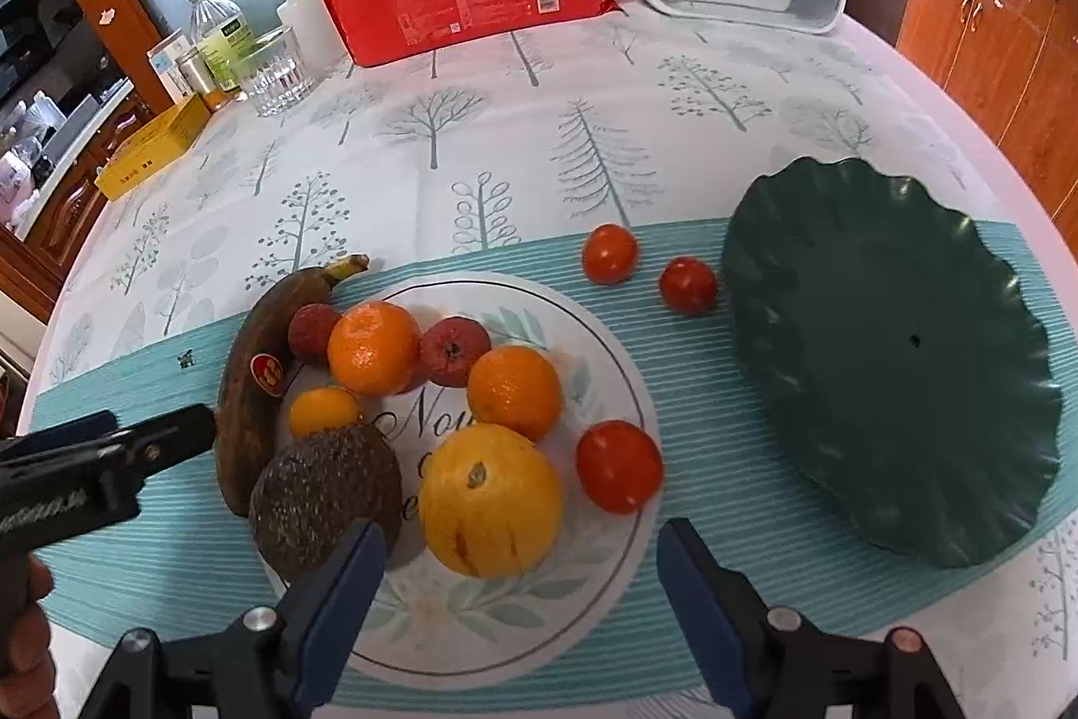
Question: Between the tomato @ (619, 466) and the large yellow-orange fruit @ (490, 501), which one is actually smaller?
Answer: tomato

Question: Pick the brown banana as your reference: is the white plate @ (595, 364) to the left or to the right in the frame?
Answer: right

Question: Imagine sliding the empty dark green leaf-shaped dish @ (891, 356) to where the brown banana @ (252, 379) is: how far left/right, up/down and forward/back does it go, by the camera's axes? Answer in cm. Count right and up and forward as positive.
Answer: (-32.2, -1.2, 2.8)

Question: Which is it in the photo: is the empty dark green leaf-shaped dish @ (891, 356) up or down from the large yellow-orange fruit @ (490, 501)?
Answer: up

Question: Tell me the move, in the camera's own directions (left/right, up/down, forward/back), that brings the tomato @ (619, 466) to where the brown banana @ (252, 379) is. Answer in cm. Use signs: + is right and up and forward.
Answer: (-17.1, 3.5, 3.9)

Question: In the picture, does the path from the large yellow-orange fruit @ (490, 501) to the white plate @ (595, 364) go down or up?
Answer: up

